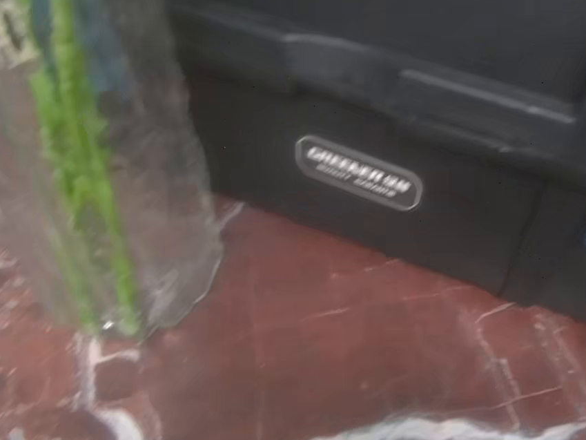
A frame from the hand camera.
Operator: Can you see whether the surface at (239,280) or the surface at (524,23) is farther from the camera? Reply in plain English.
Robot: The surface at (239,280) is deeper.
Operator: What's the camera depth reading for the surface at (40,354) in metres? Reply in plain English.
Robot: About 0.229 m.
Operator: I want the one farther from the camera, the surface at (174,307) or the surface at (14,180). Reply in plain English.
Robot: The surface at (174,307) sits farther back.
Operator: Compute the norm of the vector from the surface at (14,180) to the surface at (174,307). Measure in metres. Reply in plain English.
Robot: That's roughly 0.080 m.
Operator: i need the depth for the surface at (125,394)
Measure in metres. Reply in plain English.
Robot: Approximately 0.213 m.
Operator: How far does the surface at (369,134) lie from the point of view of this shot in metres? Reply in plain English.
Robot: Maybe 0.192 m.
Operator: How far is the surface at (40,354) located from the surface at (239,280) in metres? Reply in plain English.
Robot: Roughly 0.084 m in a straight line.
